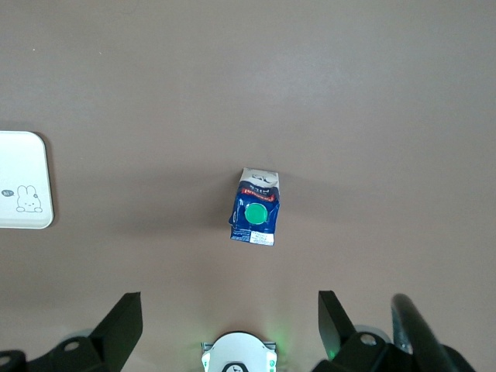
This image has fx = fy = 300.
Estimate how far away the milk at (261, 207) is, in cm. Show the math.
Real size ≈ 7.0 cm
Opposite edges: (234, 203), (278, 210)
Size in pixels = √((278 − 234)² + (210 − 203)²) = 45 px
Depth = focal length × real size ÷ size in pixels = 300 × 7.0 ÷ 45 = 46.7 cm
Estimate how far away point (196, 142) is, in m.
0.64
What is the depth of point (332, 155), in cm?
63.3
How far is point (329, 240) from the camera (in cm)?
67.7
